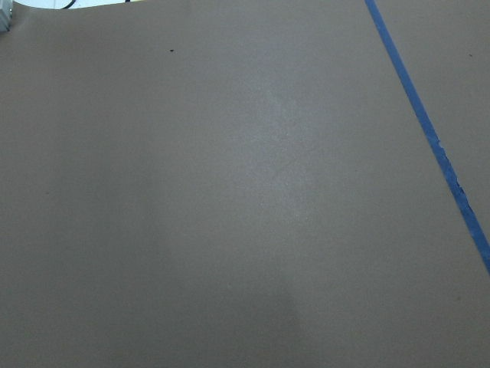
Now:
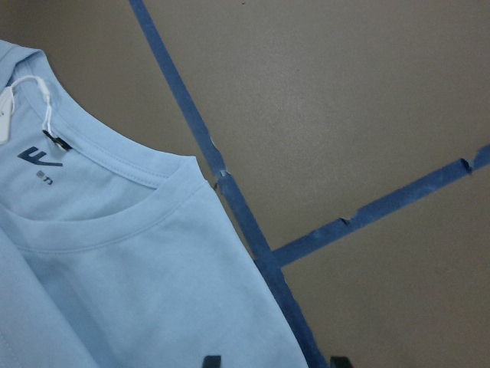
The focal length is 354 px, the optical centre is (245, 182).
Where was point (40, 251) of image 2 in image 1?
out of view
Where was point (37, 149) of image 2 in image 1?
out of view
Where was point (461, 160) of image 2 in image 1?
out of view
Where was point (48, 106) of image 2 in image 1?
out of view
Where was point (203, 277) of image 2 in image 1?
out of view
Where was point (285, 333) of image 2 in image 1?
out of view
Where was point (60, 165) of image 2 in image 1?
out of view
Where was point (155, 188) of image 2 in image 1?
out of view
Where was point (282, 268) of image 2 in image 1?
out of view
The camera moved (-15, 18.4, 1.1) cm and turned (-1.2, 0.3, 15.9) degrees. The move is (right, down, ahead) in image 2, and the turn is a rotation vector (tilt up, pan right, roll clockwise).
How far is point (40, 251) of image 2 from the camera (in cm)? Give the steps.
In image 1: out of view, so can't triangulate
Depth ≈ 20.8 cm
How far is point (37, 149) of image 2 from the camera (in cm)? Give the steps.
In image 1: out of view, so can't triangulate
Depth ≈ 23.8 cm
